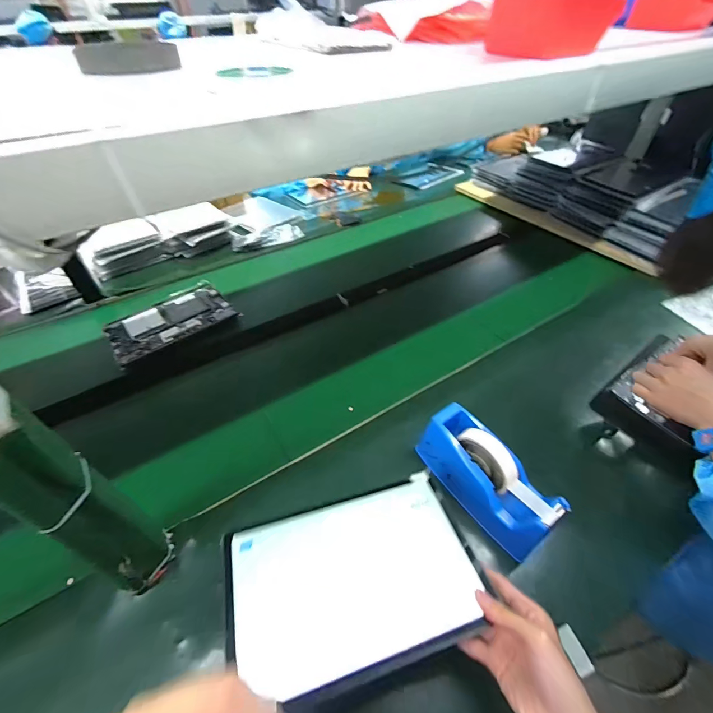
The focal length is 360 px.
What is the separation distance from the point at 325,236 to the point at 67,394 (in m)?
0.78

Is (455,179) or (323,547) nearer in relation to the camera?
(323,547)

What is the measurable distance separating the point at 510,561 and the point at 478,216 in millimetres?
1077

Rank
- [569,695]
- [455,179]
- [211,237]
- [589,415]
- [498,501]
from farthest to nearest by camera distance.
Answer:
[455,179] > [211,237] > [589,415] > [498,501] > [569,695]

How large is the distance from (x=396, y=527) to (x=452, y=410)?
0.595ft

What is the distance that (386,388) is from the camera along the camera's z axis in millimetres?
709

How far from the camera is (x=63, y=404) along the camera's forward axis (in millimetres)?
664

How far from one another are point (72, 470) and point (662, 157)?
166.7 cm

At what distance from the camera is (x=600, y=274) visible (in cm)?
94.6

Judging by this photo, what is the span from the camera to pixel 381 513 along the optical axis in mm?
435

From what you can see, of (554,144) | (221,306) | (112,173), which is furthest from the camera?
(554,144)

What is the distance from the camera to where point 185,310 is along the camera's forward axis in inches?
32.62

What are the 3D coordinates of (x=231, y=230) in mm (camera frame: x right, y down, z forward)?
(-393, -395, 1123)

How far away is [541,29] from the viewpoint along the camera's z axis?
47.8 cm

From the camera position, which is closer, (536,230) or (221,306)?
(221,306)

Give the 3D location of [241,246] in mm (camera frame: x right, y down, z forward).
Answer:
(-333, -317, 1036)

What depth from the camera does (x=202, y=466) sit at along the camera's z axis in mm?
604

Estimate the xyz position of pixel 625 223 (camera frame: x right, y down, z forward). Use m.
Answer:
(0.714, -0.353, 0.950)

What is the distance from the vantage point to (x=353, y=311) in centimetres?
91.8

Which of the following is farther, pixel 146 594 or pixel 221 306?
pixel 221 306

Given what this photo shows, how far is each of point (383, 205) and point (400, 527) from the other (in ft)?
3.75

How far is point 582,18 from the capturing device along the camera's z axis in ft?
1.52

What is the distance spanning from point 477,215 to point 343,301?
2.202ft
